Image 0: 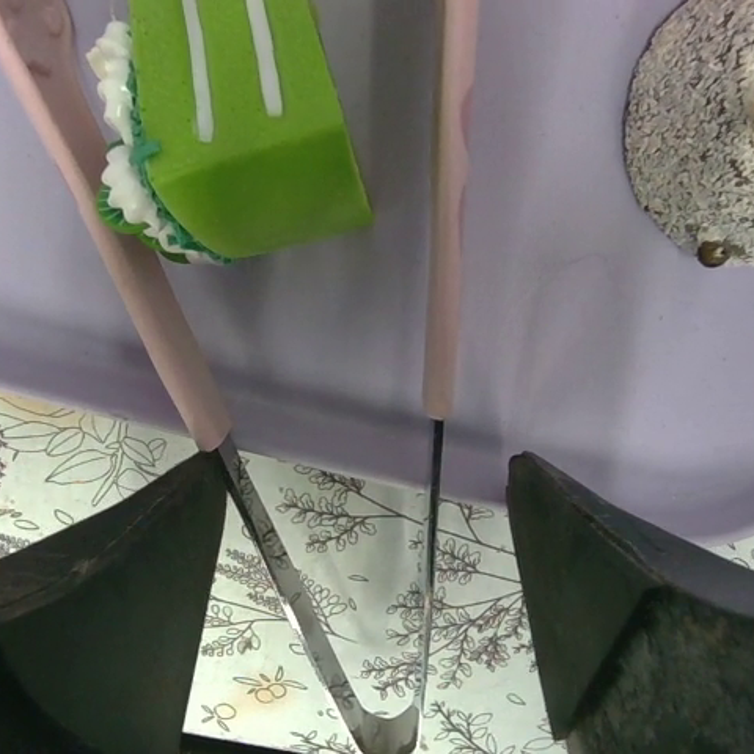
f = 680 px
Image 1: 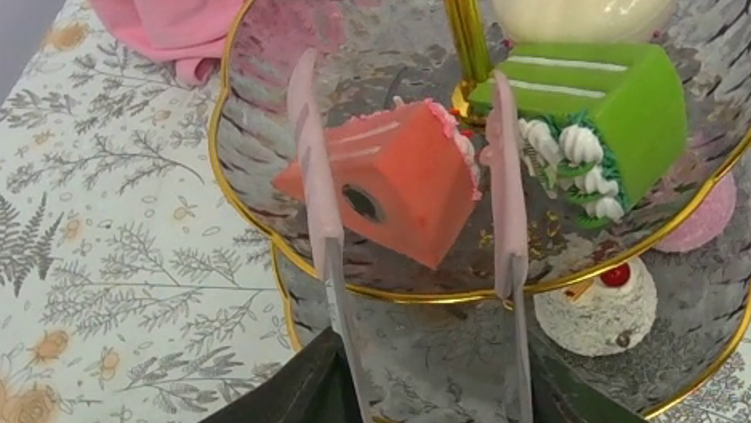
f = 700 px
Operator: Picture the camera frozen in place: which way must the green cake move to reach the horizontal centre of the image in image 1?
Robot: left
